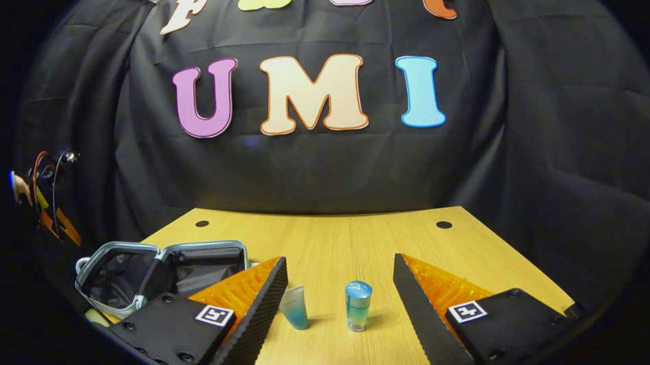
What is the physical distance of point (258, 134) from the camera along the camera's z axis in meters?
0.734

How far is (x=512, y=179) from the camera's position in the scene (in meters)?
0.712

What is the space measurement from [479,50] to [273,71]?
892mm

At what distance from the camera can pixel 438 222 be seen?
69.8 centimetres

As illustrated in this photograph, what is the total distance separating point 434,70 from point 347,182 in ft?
1.984

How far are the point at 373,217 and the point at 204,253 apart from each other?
23.00 inches

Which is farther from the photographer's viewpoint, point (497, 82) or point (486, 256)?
point (497, 82)

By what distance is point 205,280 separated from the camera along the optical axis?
422mm

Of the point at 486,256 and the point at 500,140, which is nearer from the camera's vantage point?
the point at 486,256

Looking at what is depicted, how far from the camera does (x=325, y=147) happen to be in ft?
2.447

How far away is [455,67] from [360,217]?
2.585 ft

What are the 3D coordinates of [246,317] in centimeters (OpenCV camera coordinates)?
(-3.7, 7.1, 7.7)

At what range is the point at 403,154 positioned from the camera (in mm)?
748

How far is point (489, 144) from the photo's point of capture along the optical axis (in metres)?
0.737

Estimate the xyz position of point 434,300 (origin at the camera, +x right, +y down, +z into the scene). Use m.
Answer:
(0.052, 0.069, 0.084)

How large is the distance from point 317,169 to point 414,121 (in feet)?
1.326

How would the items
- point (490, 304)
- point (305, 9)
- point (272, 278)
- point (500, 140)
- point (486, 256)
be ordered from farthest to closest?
point (500, 140)
point (305, 9)
point (486, 256)
point (272, 278)
point (490, 304)

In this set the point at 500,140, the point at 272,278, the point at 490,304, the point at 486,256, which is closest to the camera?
the point at 490,304

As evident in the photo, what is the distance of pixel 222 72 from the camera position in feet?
2.131

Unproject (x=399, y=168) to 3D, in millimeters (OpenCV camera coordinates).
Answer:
(269, -55, 762)

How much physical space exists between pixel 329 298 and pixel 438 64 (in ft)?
3.112

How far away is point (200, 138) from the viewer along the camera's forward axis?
2.415ft

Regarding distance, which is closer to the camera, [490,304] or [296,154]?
[490,304]
